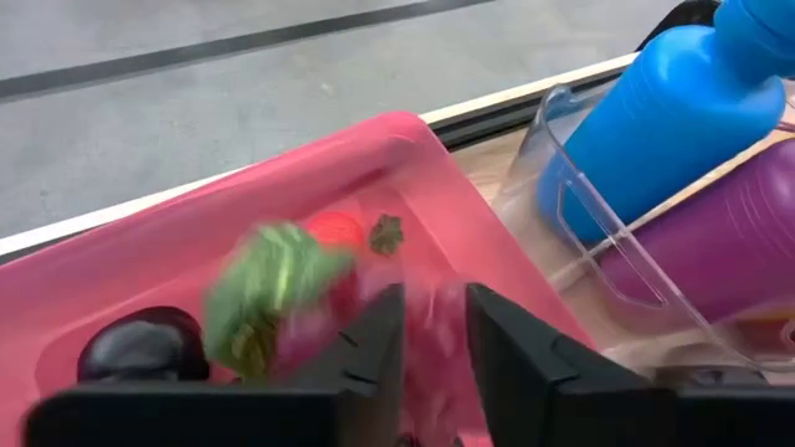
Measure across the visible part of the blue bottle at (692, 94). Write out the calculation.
Physical size ≈ 6.9 cm
Endpoints: (656, 39), (731, 155)
Size in the image = sqrt((731 - 656)^2 + (155 - 39)^2) = 138 px
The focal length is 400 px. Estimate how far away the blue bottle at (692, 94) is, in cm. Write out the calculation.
Distance from the camera = focal length * physical size / size in the image = 400 * 6.9 / 138 = 20.0 cm
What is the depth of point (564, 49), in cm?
175.2
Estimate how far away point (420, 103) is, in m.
1.457
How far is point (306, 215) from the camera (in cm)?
26.9
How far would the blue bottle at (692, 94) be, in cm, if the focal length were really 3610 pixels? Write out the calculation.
Distance from the camera = focal length * physical size / size in the image = 3610 * 6.9 / 138 = 180.5 cm
